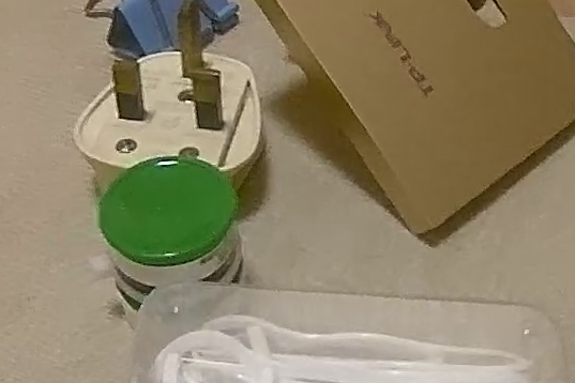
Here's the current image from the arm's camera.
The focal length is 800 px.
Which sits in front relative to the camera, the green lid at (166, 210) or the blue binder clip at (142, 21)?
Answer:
the green lid
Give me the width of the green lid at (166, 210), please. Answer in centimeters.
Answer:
3.0 cm
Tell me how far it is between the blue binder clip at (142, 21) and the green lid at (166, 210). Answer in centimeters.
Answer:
9.8 cm
